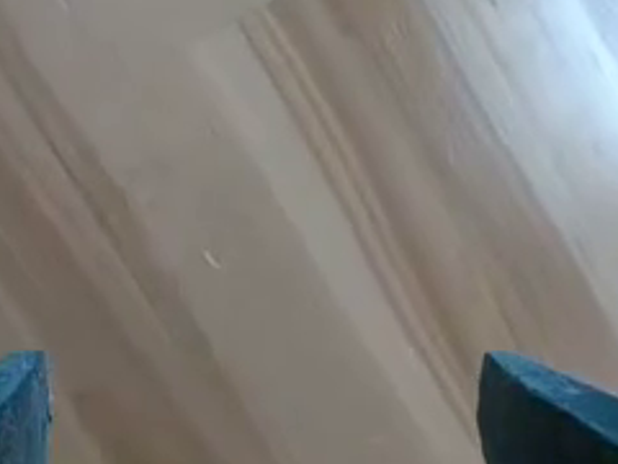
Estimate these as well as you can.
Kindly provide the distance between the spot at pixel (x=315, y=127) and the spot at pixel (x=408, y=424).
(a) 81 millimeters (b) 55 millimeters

(a)

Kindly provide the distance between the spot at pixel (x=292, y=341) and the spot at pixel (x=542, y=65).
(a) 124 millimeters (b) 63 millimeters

(a)

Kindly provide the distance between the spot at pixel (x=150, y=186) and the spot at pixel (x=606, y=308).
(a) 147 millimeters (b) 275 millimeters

(a)

